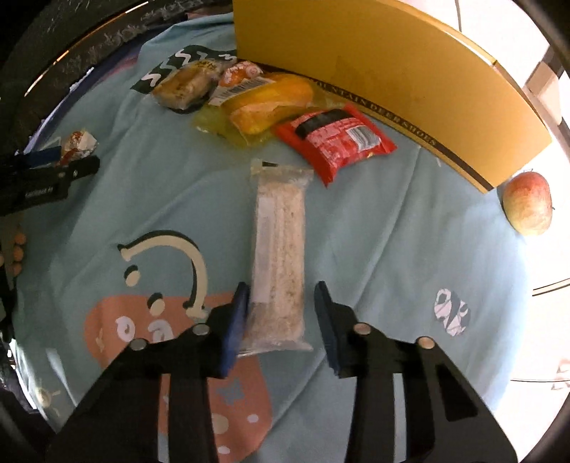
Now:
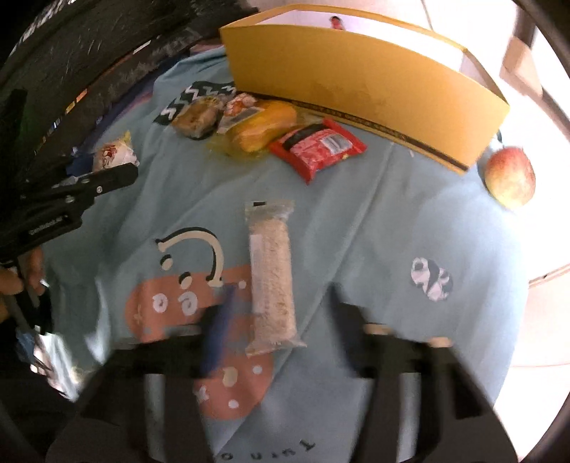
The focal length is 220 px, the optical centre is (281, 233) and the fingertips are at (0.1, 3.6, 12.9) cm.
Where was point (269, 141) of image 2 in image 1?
[278, 122]
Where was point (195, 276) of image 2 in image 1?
[168, 300]
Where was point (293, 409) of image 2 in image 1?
[294, 459]
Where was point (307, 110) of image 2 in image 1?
[324, 92]
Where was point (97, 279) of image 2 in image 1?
[47, 290]
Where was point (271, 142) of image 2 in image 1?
[281, 124]
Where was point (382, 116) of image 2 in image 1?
[413, 114]
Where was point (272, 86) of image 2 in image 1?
[285, 55]
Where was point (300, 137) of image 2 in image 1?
[318, 123]
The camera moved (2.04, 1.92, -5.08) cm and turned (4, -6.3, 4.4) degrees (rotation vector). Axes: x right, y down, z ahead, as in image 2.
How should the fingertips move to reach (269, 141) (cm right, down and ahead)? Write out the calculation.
In image 1: (278, 122)
Lens distortion: small
Corrected for the turn = (278, 122) rotated by (-4, 6.3, -4.4) degrees = (294, 140)
Disparity in x = 294 - 269 = 25 px
Pixels from centre = 294 - 281 = 13 px
Depth = (focal length * move right - pixels from centre * move ahead) / disparity = (220 * 2.04 - 13 * (-5.08)) / 25 = (448.8 - (-66.04)) / 25 = 514.84 / 25 = 20.6 cm
Right of the camera: about -1.3 cm
Down from the camera: about -9.2 cm
Offset = (right, down, depth) - fingertips = (-1.3, -9.2, 20.6) - (0.1, 3.6, 12.9) = (-1.4, -12.8, 7.7) cm
Would closing now pinch that exact spot? no
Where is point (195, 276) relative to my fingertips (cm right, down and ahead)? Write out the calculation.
In image 1: (168, 300)
Lens distortion: too large to triangulate
Depth: about 17.7 cm
Right of the camera: about -7.5 cm
Down from the camera: about 3.7 cm
Offset = (right, down, depth) - fingertips = (-7.5, 3.7, 17.7) - (0.1, 3.6, 12.9) = (-7.6, 0.1, 4.8) cm
Would closing now pinch that exact spot? no
